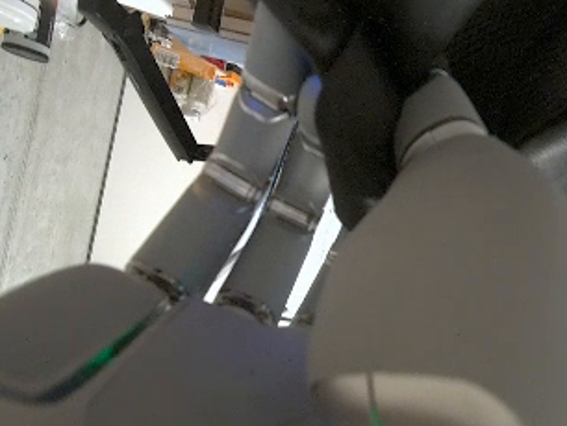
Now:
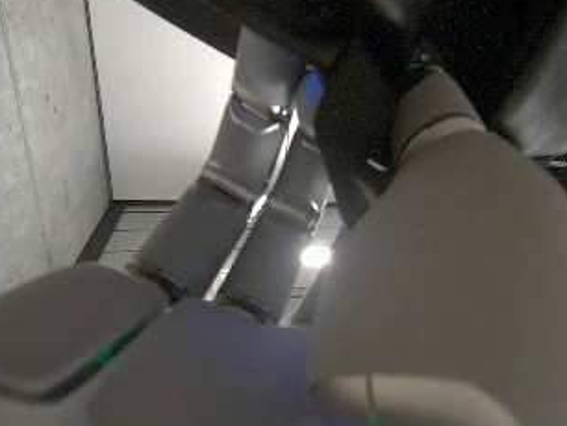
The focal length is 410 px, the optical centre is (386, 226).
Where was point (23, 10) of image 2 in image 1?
[28, 251]
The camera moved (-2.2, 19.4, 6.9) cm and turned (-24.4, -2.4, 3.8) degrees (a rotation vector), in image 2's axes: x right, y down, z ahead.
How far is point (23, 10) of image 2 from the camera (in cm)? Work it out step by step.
Same point in image 1: (28, 251)
Lens distortion: small, but non-square pixels can throw off triangulation
Estimated depth: about 128.2 cm
